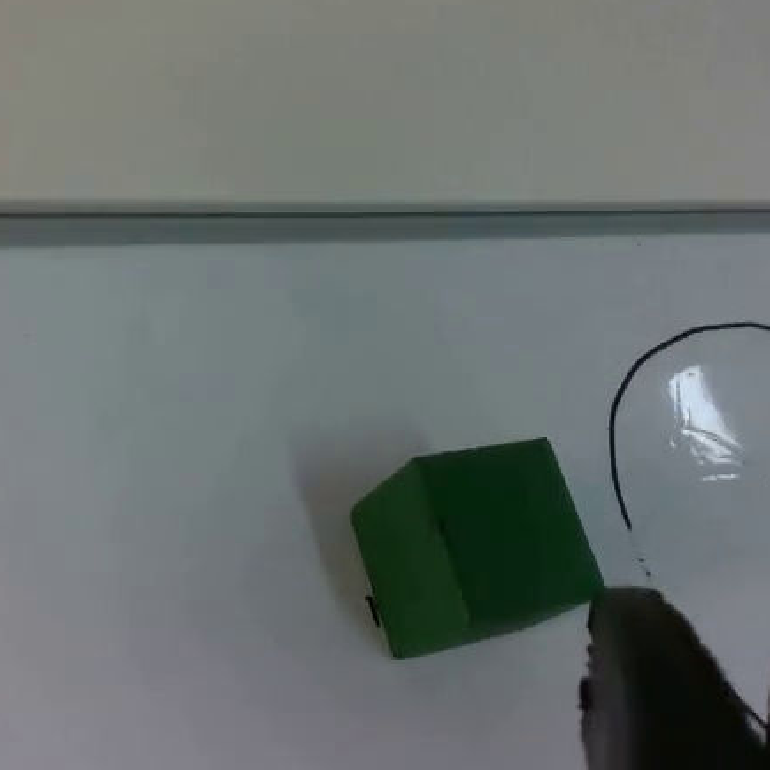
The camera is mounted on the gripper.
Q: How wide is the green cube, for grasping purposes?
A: 6.7 cm
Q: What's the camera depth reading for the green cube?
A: 29.9 cm
